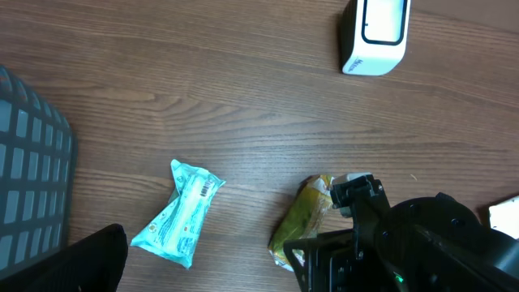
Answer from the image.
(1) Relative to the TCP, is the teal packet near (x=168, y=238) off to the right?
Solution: No.
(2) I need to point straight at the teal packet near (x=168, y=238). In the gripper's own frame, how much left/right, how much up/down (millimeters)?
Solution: left 118 and down 179
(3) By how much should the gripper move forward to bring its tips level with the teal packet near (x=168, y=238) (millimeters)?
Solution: 178
